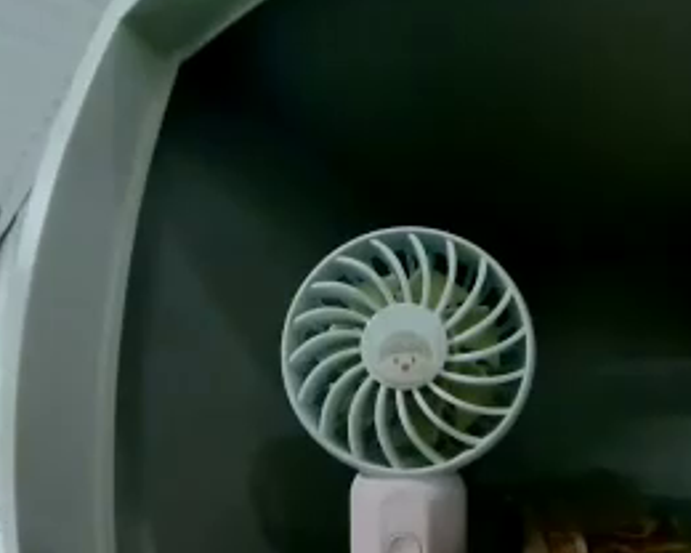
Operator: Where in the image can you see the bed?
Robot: not in the image
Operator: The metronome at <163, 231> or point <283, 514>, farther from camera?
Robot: not visible
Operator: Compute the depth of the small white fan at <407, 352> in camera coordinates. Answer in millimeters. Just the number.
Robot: 95
